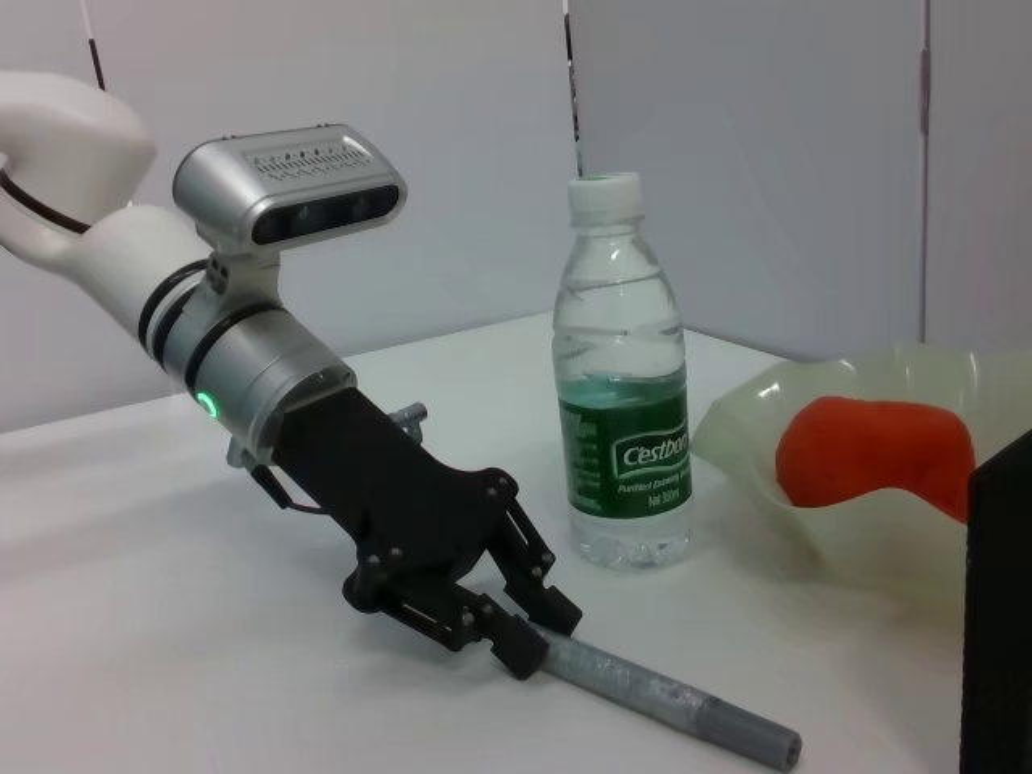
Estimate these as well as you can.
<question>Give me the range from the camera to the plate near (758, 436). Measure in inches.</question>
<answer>19.5 inches.</answer>
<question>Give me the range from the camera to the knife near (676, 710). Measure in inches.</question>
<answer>13.4 inches.</answer>
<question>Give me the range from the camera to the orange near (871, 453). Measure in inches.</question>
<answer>16.6 inches.</answer>
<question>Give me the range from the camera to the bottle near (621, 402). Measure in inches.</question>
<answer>16.6 inches.</answer>
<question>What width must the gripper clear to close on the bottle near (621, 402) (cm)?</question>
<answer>5.9 centimeters.</answer>
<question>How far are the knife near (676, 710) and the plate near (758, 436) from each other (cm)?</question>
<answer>19.0 centimeters.</answer>
